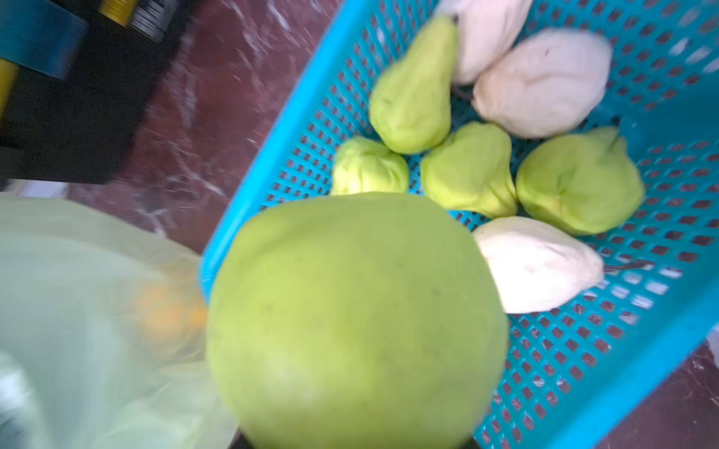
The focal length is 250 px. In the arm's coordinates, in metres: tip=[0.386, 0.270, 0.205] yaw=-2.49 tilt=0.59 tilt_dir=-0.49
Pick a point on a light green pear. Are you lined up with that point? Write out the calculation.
Light green pear: at (410, 111)
Where the gripper would land: (399, 283)
Error right in the picture ~ 0.016 m
Error up in the picture ~ 0.138 m
Picture right, in the arm's axes = (cos(yaw), sin(yaw)) = (cos(-2.49), sin(-2.49)) = (-0.795, -0.606)
Picture up, in the arm's axes = (-sin(yaw), cos(yaw)) = (0.606, -0.795)
Move = error right * picture right + error up * picture up = 0.016 * (-0.795, -0.606) + 0.138 * (0.606, -0.795) = (0.071, -0.119) m
Goal = tip + move = (0.386, 0.270) + (0.071, -0.119) = (0.457, 0.151) m
Distance to move = sqrt(0.071**2 + (-0.119)**2) = 0.139 m
Lined up (within 0.02 m)? 0.139 >= 0.02, so no
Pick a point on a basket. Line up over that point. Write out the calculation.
Basket: at (592, 353)
Where the gripper would land: (399, 283)
Error right in the picture ~ 0.127 m
Error up in the picture ~ -0.020 m
Picture right, in the arm's axes = (cos(yaw), sin(yaw)) = (cos(-2.49), sin(-2.49)) = (-0.795, -0.606)
Picture up, in the arm's axes = (-sin(yaw), cos(yaw)) = (0.606, -0.795)
Move = error right * picture right + error up * picture up = 0.127 * (-0.795, -0.606) + (-0.020) * (0.606, -0.795) = (-0.113, -0.061) m
Goal = tip + move = (0.386, 0.270) + (-0.113, -0.061) = (0.273, 0.209) m
Distance to move = sqrt((-0.113)**2 + (-0.061)**2) = 0.128 m
Lined up to begin with (within 0.02 m)? 0.128 >= 0.02, so no
